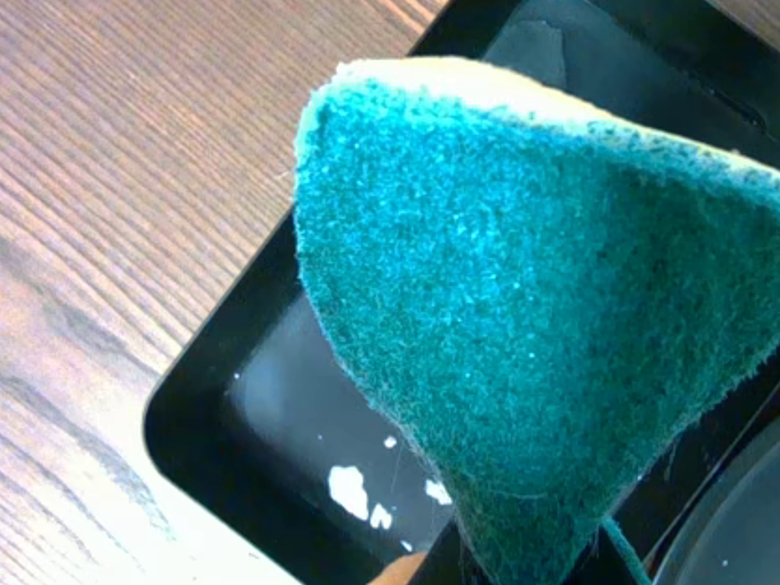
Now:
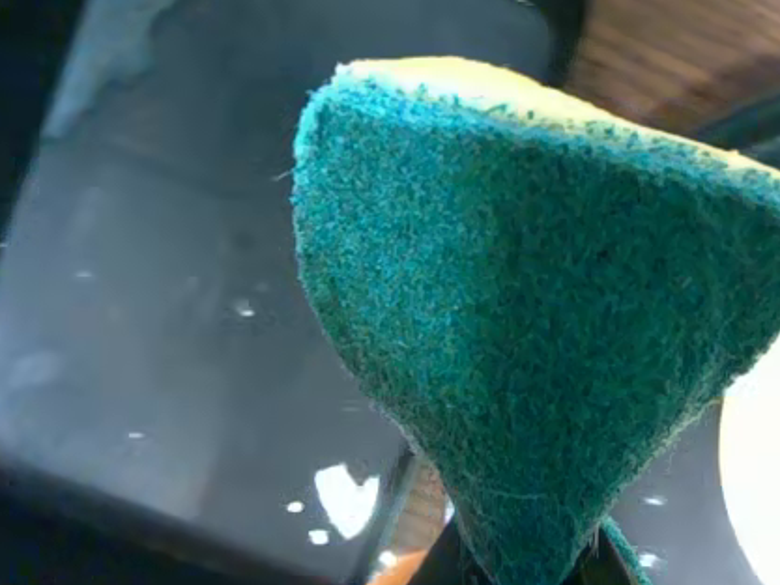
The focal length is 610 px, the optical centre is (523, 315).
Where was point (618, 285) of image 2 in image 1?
moved
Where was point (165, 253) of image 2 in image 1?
hidden
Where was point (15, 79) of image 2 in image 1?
hidden
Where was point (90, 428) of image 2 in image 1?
[345, 426]
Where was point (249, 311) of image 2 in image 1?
hidden
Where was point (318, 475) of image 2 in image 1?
hidden
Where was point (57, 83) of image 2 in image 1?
hidden
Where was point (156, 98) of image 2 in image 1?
hidden
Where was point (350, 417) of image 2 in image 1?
hidden
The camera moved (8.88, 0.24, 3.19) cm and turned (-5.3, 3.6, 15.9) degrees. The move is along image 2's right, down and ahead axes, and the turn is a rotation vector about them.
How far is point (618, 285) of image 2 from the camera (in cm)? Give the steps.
In image 1: it moved, so can't triangulate
Estimated depth ≈ 6.4 cm
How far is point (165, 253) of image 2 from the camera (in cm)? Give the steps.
In image 1: hidden, so can't triangulate
Estimated depth ≈ 23.4 cm
